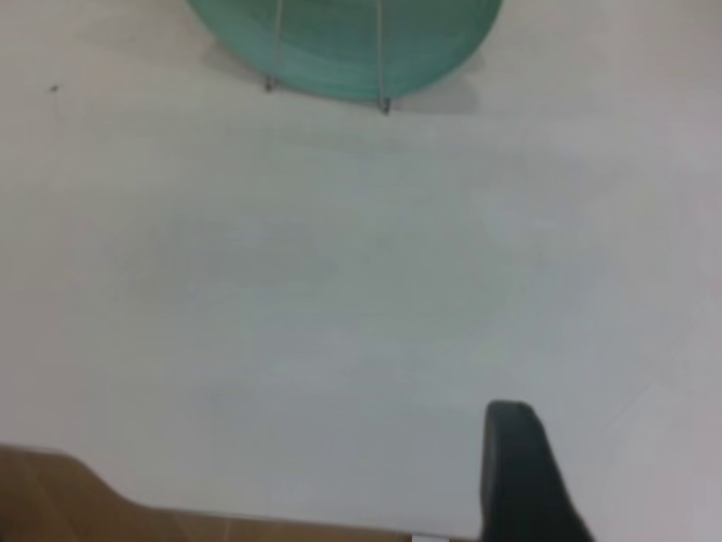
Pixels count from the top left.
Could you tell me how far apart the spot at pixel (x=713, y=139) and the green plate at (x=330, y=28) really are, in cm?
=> The estimated distance from the green plate at (x=330, y=28) to the spot at pixel (x=713, y=139) is 28.0 centimeters.
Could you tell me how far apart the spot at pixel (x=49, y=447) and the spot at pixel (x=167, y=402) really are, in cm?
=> The estimated distance from the spot at pixel (x=167, y=402) to the spot at pixel (x=49, y=447) is 6.7 centimeters.
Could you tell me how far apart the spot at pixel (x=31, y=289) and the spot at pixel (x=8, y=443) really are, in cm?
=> The estimated distance from the spot at pixel (x=8, y=443) to the spot at pixel (x=31, y=289) is 9.3 centimeters.
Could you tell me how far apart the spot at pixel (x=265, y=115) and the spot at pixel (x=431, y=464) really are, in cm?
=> The estimated distance from the spot at pixel (x=431, y=464) to the spot at pixel (x=265, y=115) is 25.9 centimeters.
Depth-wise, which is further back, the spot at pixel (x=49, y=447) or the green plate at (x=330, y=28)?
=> As for the spot at pixel (x=49, y=447) and the green plate at (x=330, y=28), the farther away is the green plate at (x=330, y=28).
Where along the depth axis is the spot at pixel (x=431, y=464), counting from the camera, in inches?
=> The spot at pixel (x=431, y=464) has a depth from the camera of 15.9 inches.
